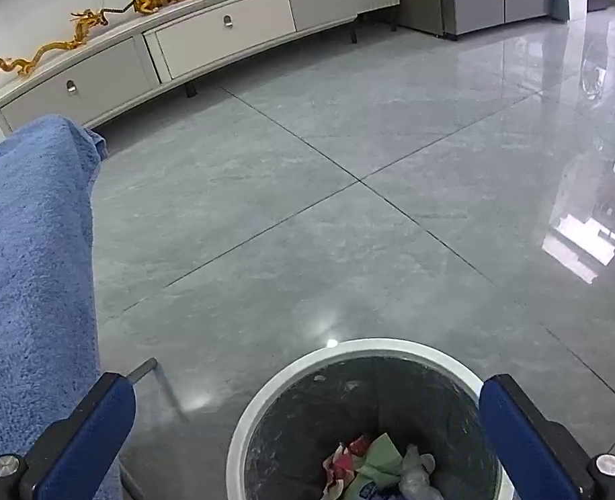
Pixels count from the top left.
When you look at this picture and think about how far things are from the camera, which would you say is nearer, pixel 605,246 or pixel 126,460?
pixel 126,460
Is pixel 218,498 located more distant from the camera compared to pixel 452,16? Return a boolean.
False
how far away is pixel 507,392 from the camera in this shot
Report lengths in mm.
91
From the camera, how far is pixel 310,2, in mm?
1551
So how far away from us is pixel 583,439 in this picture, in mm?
483
